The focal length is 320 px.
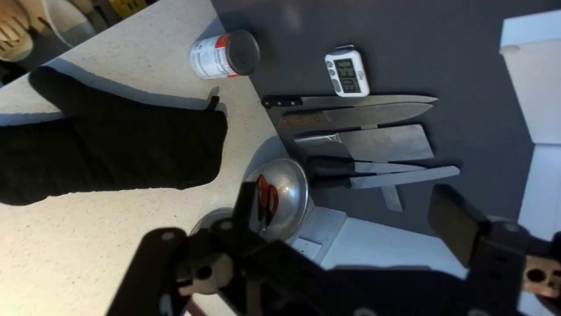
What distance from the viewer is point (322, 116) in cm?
64.2

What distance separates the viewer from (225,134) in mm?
617

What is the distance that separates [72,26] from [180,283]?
569mm

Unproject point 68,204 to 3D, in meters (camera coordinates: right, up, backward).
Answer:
(-0.311, -0.066, -0.466)

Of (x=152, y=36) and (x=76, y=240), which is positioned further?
(x=152, y=36)

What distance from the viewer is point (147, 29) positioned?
52.8 centimetres

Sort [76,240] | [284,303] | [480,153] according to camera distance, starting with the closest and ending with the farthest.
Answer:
1. [284,303]
2. [76,240]
3. [480,153]

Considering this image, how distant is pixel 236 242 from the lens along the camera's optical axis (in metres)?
0.11

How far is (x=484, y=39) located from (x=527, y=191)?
19.2cm

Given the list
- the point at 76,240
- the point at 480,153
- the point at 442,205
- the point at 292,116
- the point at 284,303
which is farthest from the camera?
the point at 292,116

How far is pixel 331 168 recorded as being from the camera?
0.75 meters

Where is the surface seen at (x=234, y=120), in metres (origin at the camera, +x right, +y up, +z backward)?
(-0.103, 0.083, -0.682)

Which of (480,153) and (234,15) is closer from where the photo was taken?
(480,153)

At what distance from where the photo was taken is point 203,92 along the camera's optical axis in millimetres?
619

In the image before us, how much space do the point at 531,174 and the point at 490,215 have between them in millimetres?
205

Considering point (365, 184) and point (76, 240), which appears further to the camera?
point (365, 184)

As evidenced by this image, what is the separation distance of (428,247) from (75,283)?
2.224 feet

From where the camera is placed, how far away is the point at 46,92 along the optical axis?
420 mm

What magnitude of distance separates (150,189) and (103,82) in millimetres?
187

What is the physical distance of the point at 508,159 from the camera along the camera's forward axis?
0.49 meters

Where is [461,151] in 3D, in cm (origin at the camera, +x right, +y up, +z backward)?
(29.1, 1.2, -52.6)

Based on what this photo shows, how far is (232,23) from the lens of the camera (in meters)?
0.61

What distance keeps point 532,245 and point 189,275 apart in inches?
4.66
